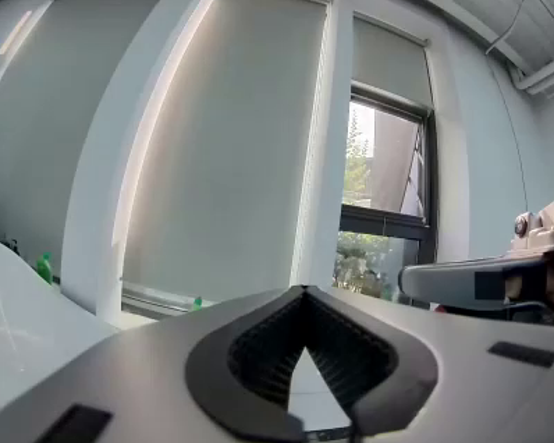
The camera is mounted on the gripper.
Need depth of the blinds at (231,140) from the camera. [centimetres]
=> roughly 91 centimetres
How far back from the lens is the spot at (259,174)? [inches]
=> roughly 36 inches
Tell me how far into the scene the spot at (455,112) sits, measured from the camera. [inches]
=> roughly 35 inches
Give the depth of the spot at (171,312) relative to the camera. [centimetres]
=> roughly 99 centimetres
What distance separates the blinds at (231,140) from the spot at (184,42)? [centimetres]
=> roughly 65 centimetres
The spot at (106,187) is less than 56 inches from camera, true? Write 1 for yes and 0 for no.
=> 1
